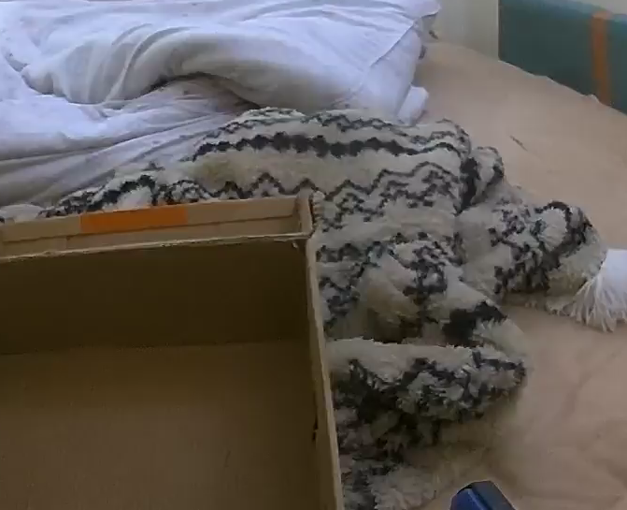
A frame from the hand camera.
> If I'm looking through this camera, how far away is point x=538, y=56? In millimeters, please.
1418 millimeters
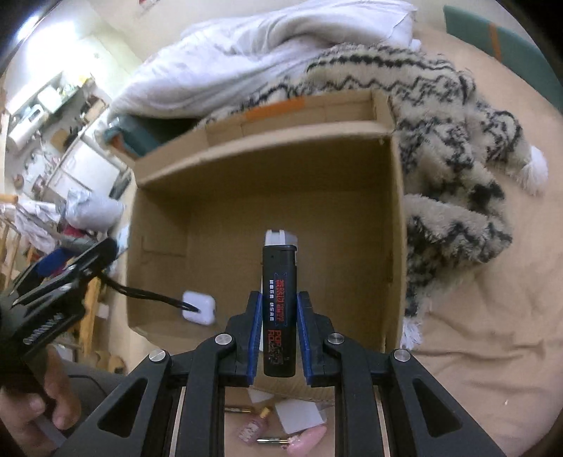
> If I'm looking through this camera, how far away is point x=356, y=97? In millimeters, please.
239 millimeters
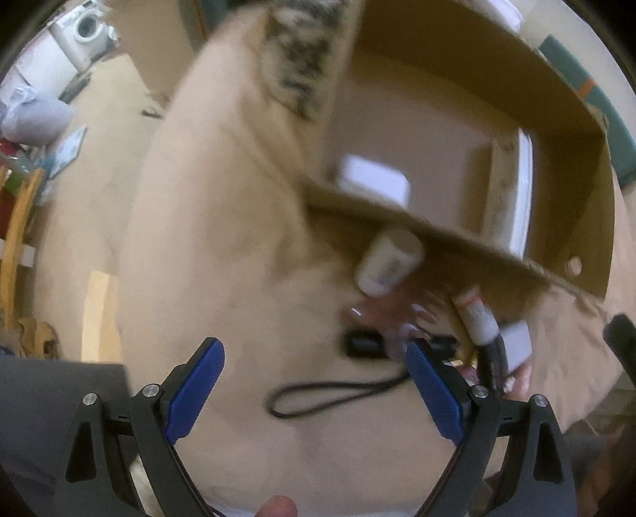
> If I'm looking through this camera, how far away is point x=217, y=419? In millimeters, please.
145 millimeters
